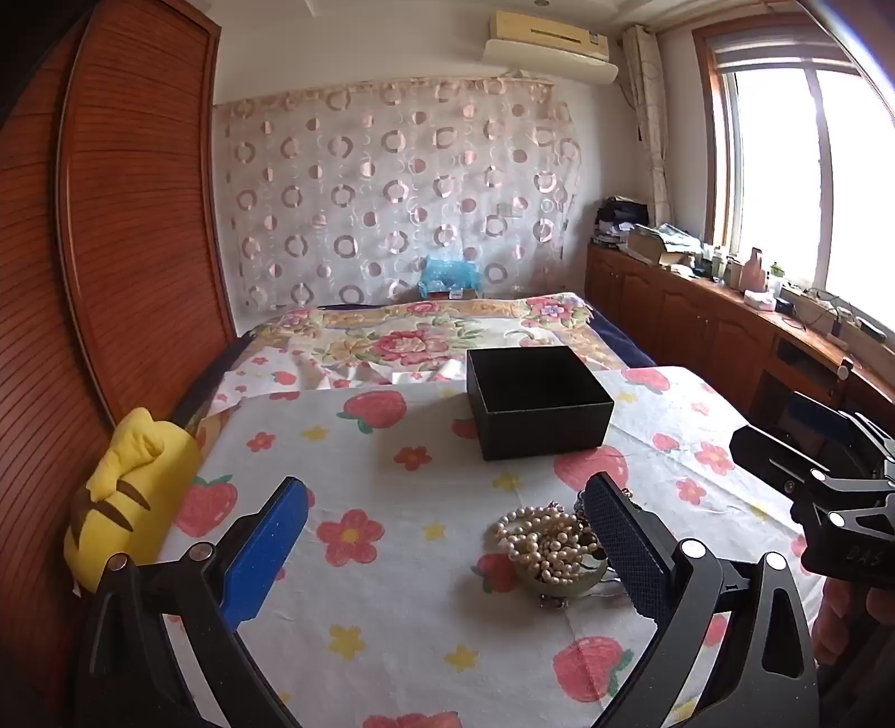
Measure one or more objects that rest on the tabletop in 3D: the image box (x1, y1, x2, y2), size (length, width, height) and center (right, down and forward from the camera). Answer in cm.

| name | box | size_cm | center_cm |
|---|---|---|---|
| green bowl | [514, 560, 608, 599] | [6.4, 2.2, 2.4] | [7.5, 14.7, 18.8] |

